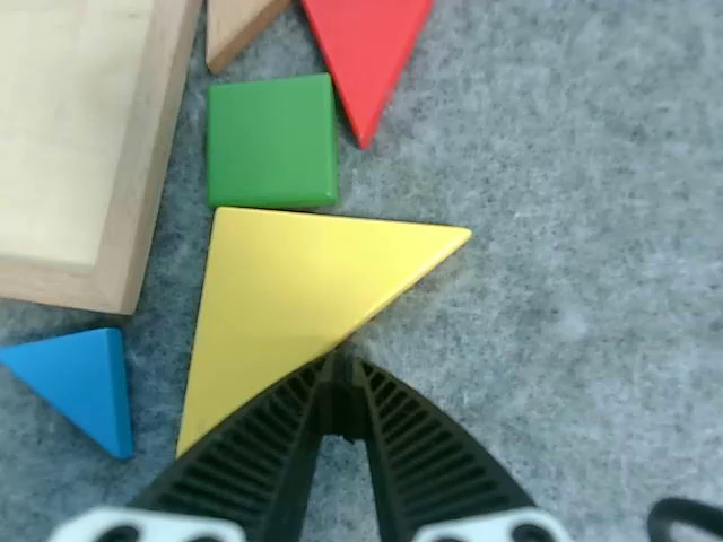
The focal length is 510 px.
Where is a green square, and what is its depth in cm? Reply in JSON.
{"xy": [272, 140], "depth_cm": 13.9}
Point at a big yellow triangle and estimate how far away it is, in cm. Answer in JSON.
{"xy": [298, 299], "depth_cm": 12.9}
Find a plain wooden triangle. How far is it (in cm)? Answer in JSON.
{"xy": [234, 25], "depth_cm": 14.6}
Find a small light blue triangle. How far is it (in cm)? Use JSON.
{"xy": [78, 382], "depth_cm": 13.6}
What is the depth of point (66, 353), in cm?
13.7
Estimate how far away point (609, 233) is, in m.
0.14
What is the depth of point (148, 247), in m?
0.14
